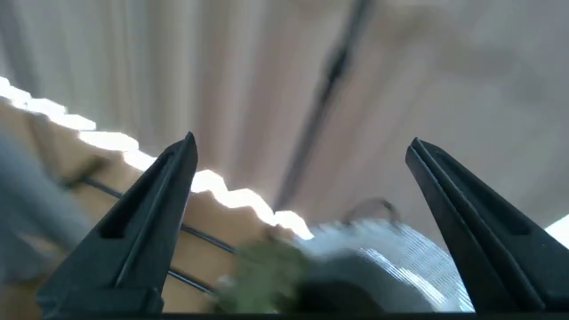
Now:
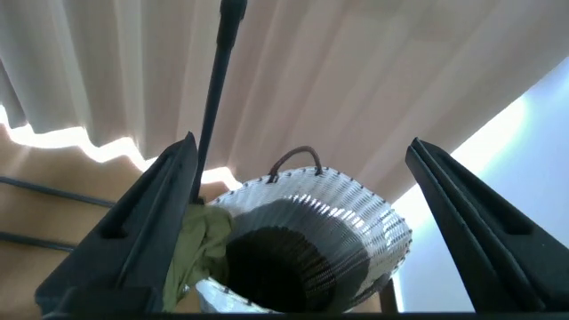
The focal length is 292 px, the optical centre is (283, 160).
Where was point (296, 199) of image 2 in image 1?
[364, 251]
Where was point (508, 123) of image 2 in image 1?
out of view
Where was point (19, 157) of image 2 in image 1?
[126, 176]
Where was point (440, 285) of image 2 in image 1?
out of view
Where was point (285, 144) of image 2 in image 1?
[357, 191]
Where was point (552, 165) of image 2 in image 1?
out of view
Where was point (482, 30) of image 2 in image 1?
out of view
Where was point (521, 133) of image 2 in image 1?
out of view
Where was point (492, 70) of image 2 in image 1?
out of view
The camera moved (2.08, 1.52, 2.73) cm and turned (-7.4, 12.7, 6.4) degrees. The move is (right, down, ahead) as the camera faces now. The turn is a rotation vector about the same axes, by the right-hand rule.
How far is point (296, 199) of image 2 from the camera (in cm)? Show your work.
Same point in image 1: (364, 251)
Lens distortion: small
Corrected for the turn = (364, 251) rotated by (7.4, -12.7, -6.4) degrees = (303, 203)
Shift in x = 303 - 296 = 7 px, too small to triangulate
Estimated depth ~ 76.3 cm
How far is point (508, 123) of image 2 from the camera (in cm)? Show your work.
Same point in image 1: out of view, so can't triangulate
Estimated depth ~ 75.1 cm
